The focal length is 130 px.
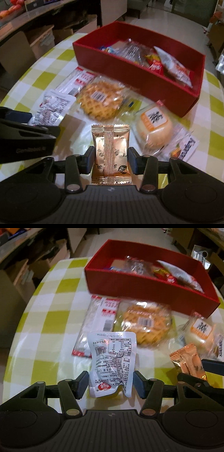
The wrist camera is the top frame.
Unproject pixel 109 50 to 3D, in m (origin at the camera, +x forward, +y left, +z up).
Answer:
(0.316, 0.007, 0.165)

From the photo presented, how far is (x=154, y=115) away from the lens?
18.5 centimetres

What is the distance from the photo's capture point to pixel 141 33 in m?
0.317

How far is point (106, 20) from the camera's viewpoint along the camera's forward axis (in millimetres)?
733

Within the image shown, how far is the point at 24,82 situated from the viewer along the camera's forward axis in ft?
0.975

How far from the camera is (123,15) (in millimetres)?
1060

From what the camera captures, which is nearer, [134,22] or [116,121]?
[116,121]

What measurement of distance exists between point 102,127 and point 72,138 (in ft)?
0.326

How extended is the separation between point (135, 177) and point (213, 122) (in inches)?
8.44

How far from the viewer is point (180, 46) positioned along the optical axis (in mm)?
276

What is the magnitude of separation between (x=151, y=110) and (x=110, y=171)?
0.364ft

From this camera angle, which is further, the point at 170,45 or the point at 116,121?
the point at 170,45

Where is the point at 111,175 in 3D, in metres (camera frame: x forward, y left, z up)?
(0.128, 0.001, -0.069)

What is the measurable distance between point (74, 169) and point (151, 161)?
53mm

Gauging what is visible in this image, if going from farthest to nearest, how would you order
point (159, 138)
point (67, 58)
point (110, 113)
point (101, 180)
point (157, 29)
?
point (157, 29) > point (67, 58) > point (110, 113) > point (159, 138) > point (101, 180)

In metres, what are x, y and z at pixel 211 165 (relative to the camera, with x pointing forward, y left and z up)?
(0.175, -0.193, -0.100)

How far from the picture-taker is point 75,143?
0.215 m

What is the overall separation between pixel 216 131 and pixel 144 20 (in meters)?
1.395

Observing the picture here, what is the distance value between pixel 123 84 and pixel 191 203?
22.0 cm

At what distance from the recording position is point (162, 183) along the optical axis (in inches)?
6.82

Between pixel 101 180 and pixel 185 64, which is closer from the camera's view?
pixel 101 180

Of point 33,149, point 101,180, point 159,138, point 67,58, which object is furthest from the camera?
point 67,58

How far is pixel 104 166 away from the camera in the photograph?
0.432 ft
